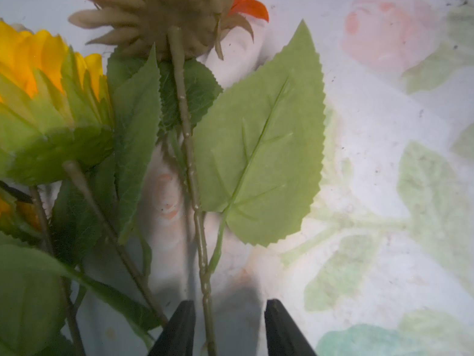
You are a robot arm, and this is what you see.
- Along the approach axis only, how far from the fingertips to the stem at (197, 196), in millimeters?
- around 25 millimetres
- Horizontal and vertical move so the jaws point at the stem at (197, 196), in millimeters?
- 16 millimetres left and 38 millimetres up
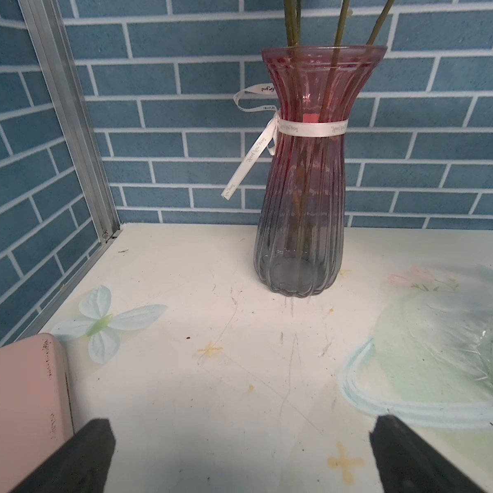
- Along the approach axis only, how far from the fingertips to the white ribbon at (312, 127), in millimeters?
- around 193 millimetres
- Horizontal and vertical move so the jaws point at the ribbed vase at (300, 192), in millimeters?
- 56 millimetres right and 25 millimetres up
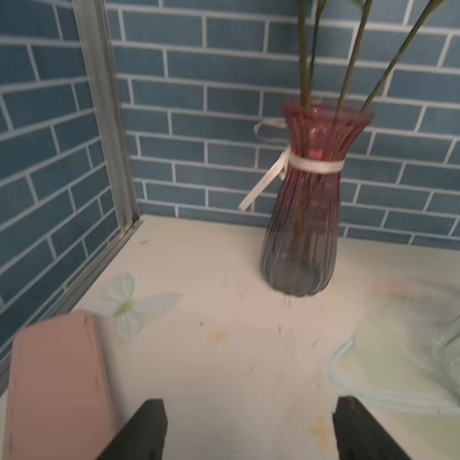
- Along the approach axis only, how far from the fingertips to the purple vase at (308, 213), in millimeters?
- around 243 millimetres
